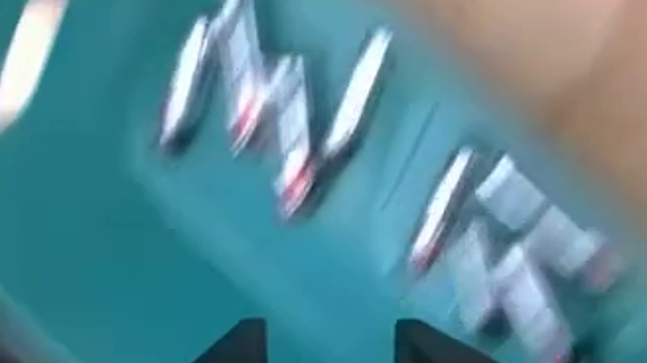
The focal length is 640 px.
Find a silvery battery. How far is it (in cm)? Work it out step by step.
Pixel: (513, 200)
Edge pixels: (489, 174), (533, 219)
Span in the image = √((533 - 489)² + (219 - 174)²) = 63 px
Real span ≈ 1.9 cm
Distance from the camera = focal length · real span / span in the image = 640 · 1.9 / 63 = 19.3 cm
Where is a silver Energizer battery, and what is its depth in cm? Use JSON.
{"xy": [237, 16], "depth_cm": 19.9}
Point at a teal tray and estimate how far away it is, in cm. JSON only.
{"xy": [133, 247], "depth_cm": 23.5}
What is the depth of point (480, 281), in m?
0.206
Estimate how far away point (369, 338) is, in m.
0.241
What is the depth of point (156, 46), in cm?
21.2
